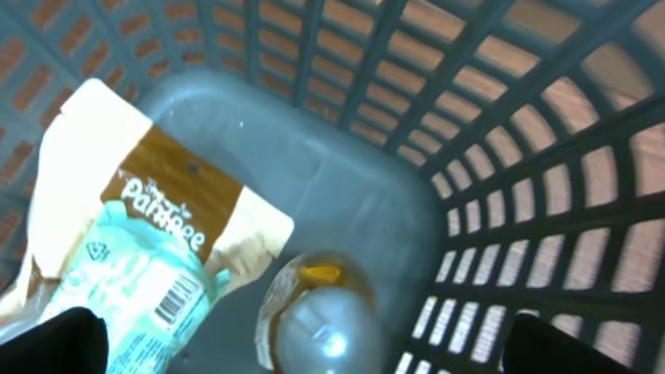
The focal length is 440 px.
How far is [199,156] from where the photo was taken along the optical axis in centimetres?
30.0

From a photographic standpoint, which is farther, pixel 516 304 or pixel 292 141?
pixel 292 141

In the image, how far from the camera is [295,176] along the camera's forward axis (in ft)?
1.00

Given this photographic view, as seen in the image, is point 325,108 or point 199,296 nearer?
point 199,296

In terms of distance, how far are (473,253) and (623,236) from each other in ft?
0.33

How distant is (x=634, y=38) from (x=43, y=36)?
242 millimetres

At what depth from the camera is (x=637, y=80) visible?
15.6 centimetres

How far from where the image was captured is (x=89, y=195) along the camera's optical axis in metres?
0.23

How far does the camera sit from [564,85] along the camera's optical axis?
0.590 feet

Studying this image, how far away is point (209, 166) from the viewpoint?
27.2cm

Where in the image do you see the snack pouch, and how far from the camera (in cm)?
(139, 287), 21.9 cm

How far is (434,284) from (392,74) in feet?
0.44

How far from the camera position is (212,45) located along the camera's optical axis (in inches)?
10.96

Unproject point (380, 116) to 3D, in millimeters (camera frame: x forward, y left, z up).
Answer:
(269, -28, 43)

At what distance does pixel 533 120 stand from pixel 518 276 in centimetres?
7.0

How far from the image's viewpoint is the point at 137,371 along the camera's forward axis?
0.22 meters

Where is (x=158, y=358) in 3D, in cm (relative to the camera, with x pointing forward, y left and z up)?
(22.0, 9.0, -8.8)

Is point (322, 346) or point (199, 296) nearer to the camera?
point (322, 346)
